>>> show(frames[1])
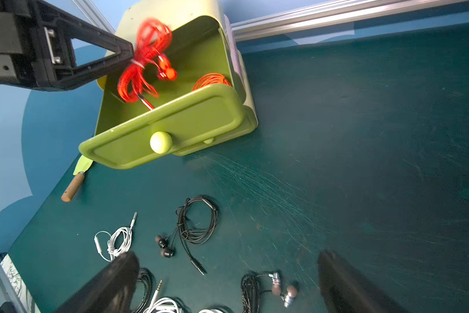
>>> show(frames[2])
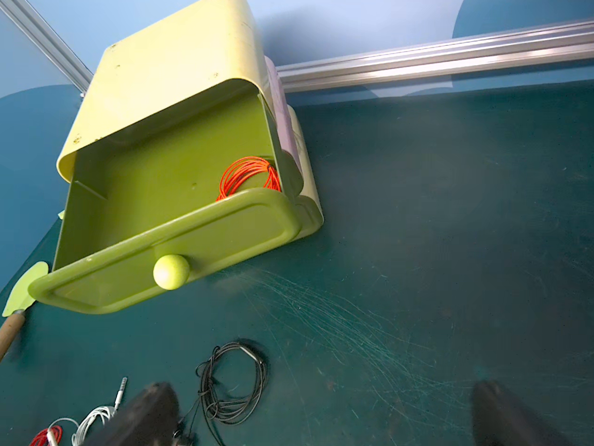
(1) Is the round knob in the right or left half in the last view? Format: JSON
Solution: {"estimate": "left"}
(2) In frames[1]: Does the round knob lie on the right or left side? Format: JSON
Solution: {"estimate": "left"}
